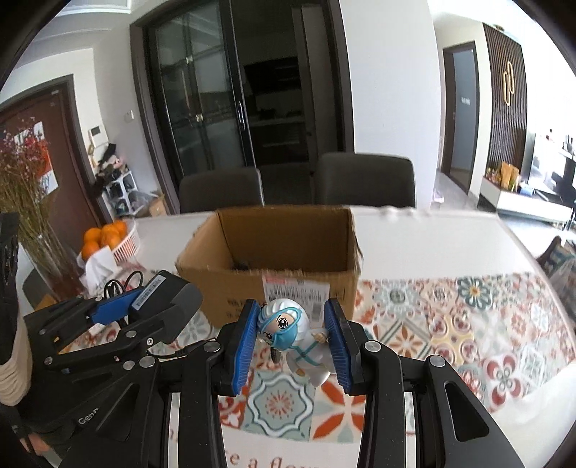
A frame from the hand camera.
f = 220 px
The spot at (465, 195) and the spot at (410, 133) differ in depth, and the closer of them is the spot at (410, 133).
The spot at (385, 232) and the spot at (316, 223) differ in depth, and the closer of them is the spot at (316, 223).
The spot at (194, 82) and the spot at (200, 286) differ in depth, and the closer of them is the spot at (200, 286).
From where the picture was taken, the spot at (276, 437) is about 0.207m away.
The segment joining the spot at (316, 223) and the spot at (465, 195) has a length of 2.999m.
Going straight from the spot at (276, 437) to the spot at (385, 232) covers 0.499m.
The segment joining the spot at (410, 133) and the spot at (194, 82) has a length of 1.545m.
